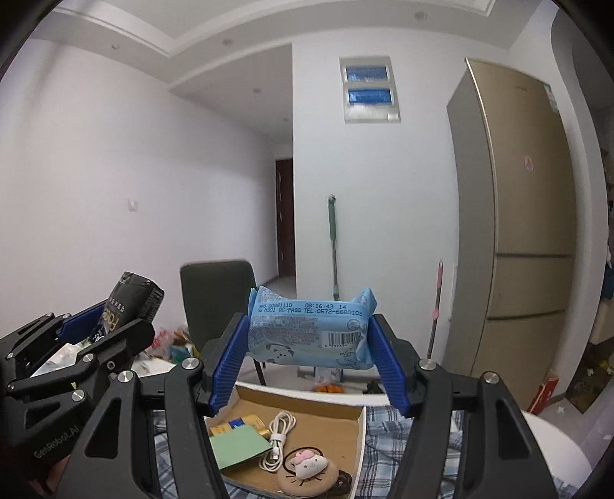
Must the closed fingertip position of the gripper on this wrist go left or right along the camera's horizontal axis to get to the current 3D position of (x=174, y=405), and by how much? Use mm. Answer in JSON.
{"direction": "left", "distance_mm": 41}

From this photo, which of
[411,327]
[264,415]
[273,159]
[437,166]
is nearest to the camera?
[264,415]

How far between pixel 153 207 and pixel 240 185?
4.970 ft

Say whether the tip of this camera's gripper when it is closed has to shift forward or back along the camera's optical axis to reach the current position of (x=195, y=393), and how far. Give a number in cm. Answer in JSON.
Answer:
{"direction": "back", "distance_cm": 6.5}

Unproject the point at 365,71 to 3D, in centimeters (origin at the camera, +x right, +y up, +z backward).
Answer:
(37.1, 114.3, -109.3)

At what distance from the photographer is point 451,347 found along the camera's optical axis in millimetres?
1095

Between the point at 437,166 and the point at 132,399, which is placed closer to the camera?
the point at 132,399

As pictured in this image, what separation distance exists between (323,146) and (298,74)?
584mm

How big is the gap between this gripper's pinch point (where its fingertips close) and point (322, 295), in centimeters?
128.6

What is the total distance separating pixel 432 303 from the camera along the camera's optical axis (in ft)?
4.00

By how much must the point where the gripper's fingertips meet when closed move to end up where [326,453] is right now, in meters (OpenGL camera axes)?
(0.031, -0.261, -0.134)

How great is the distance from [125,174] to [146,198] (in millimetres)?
305

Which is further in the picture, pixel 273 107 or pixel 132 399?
pixel 273 107

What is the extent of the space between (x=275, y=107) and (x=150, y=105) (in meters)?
1.52

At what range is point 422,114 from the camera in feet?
3.48

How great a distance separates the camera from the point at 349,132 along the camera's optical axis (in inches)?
47.66

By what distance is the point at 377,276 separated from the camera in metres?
1.29

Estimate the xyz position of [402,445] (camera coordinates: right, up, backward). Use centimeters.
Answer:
(14.7, -28.6, -24.9)

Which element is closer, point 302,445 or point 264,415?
point 302,445

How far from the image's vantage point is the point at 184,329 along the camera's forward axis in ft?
6.25

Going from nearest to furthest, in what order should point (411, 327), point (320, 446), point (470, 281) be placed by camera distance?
point (320, 446), point (470, 281), point (411, 327)

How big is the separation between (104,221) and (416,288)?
210.7cm

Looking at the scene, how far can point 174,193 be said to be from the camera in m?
1.91

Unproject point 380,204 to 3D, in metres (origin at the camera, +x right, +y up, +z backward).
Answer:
(0.412, 0.286, -1.231)

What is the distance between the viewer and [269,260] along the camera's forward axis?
4030mm

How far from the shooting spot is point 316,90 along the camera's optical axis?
3.970 feet

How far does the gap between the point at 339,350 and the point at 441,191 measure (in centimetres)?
130.9
